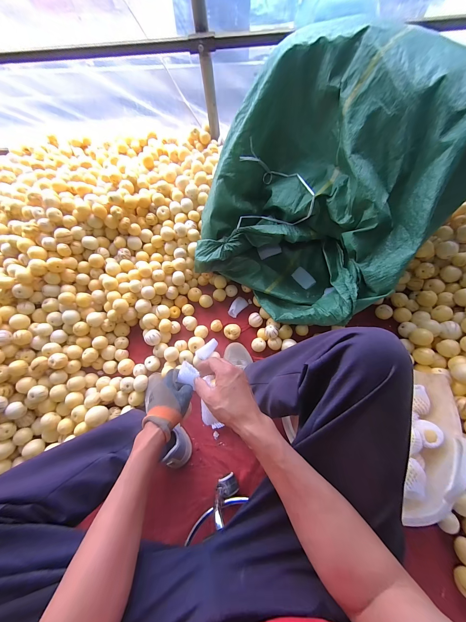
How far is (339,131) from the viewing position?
2.269 ft

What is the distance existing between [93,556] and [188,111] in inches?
65.05

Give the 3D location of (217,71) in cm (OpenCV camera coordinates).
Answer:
(-6.9, -108.3, 104.1)

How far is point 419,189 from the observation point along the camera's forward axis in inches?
25.09

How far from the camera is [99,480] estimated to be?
469 mm

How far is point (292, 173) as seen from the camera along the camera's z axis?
2.632ft

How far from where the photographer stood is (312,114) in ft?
2.326

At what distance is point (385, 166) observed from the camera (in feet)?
2.090

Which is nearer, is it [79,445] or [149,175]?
[79,445]

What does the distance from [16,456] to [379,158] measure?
138.5 cm

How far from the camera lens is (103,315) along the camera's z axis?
82.9 cm

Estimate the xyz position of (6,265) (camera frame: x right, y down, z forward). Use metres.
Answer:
(-0.790, -0.158, 0.800)

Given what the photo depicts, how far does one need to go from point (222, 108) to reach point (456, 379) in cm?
148.5

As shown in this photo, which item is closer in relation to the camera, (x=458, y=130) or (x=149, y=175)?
(x=458, y=130)

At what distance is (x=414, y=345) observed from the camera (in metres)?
0.771

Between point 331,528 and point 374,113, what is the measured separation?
895mm

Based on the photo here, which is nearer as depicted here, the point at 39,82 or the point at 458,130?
the point at 458,130

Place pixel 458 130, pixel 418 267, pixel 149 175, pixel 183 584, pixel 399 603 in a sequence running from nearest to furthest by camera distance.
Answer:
1. pixel 399 603
2. pixel 183 584
3. pixel 458 130
4. pixel 418 267
5. pixel 149 175

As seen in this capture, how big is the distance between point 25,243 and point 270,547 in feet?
3.575

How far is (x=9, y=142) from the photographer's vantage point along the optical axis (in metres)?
1.247

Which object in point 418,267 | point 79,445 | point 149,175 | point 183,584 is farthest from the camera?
point 149,175

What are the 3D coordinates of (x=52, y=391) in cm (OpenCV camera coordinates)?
(-57.4, 25.7, 73.2)

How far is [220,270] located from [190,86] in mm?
919
